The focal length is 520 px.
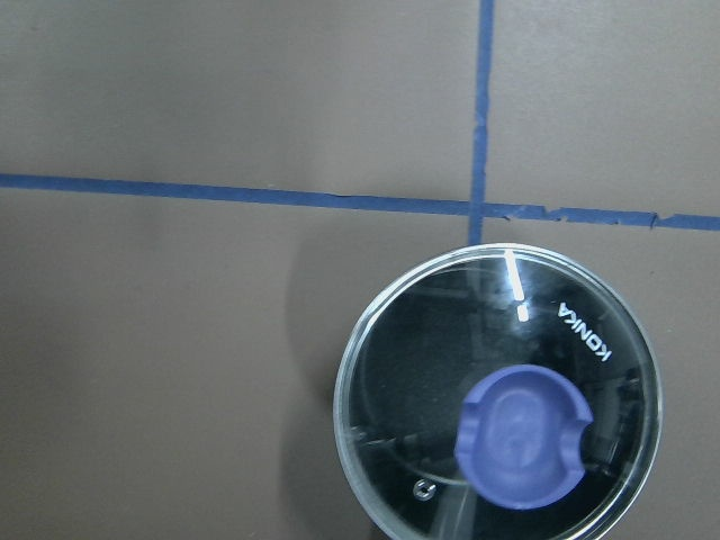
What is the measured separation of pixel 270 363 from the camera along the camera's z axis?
370 millimetres

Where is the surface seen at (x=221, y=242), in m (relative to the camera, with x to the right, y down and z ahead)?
(-0.099, -0.022, 0.371)

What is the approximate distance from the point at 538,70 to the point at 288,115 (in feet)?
0.59

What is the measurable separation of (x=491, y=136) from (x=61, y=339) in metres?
0.34

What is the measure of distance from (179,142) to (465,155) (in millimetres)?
203

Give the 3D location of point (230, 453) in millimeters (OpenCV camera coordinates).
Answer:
(-92, 128, 369)

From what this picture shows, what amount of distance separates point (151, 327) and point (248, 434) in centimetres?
10.2

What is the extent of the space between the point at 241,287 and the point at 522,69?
9.92 inches

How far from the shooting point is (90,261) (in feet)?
1.22

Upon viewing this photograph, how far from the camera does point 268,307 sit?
0.37 m

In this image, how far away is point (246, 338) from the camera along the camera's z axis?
0.37 metres

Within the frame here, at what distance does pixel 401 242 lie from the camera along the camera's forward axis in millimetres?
370

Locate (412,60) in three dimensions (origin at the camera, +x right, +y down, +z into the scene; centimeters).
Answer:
(3.7, -15.1, 37.1)

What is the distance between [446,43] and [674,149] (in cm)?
17.8

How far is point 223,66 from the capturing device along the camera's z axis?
14.63 inches

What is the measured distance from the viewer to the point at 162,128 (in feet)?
1.22

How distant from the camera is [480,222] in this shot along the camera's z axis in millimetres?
370

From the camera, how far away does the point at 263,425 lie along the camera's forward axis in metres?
0.37
